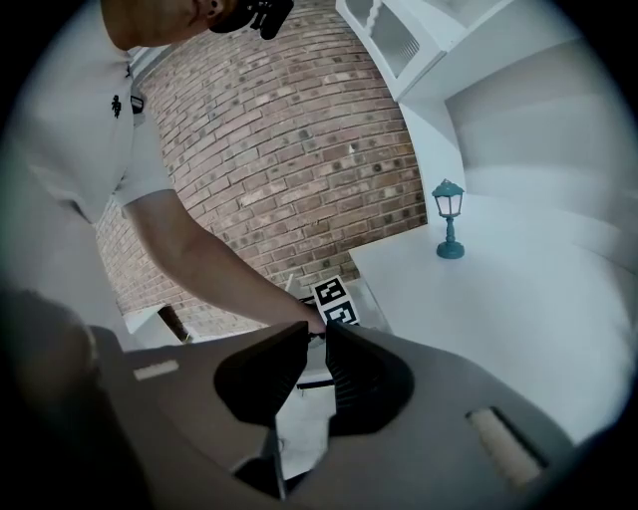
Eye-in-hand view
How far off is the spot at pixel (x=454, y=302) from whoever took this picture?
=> 20.7 cm
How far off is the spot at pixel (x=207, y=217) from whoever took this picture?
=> 64.9 cm
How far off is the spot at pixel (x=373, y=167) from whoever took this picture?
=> 59.7 cm
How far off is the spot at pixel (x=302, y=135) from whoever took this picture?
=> 54.6 cm
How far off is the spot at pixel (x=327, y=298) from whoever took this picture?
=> 28.1 cm
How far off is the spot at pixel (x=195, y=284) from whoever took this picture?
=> 20.1 cm
